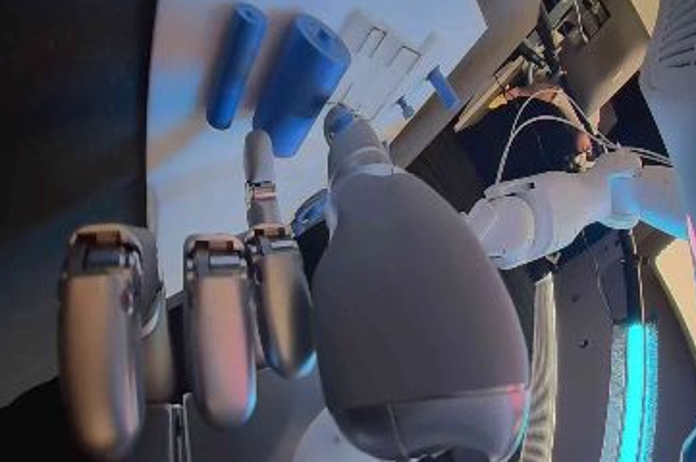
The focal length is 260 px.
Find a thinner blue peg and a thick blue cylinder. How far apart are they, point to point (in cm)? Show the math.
Thinner blue peg: at (236, 62), depth ≈ 9.8 cm
Thick blue cylinder: at (299, 79), depth ≈ 11.3 cm
Offset across the image ≈ 2.6 cm
Depth offset = 11.3 - 9.8 = 1.5 cm
Total distance = sqrt(offset across the image^2 + depth offset^2) = sqrt(2.6^2 + 1.5^2) = 3.0 cm
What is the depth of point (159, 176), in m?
0.138
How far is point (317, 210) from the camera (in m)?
0.382
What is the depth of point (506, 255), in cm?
31.0
